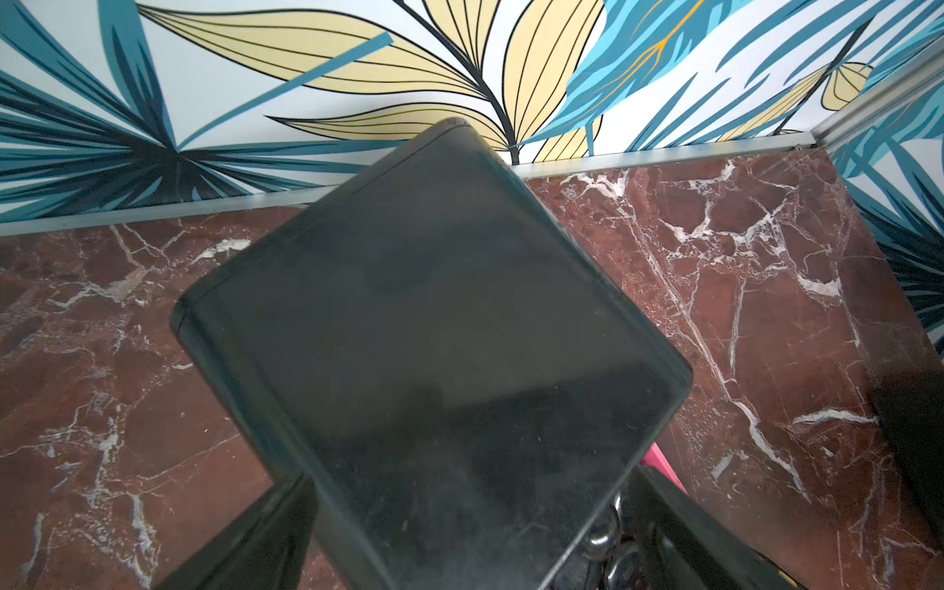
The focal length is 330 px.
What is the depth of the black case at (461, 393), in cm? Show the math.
Real span ~ 18.8 cm
Opposite edges: (325, 197), (570, 548)
Span in pixels = sqrt((570 - 325)**2 + (548 - 197)**2) = 428 px
Depth = focal length * real span / span in pixels = 330 * 18.8 / 428 = 14.5 cm
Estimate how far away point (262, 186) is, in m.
0.369
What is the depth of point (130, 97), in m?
0.255
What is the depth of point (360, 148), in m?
0.355
